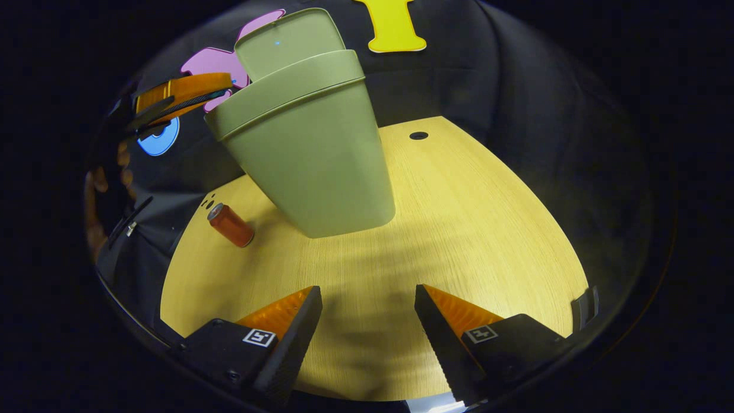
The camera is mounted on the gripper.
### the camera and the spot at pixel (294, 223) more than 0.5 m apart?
no

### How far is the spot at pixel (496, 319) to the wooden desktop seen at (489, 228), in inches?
8.3 in

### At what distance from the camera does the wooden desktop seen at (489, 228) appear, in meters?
0.249 m

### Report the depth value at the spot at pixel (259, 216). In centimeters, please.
43.5 cm

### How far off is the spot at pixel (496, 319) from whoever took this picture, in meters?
0.074 m

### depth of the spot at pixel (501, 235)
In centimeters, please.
23.4 cm

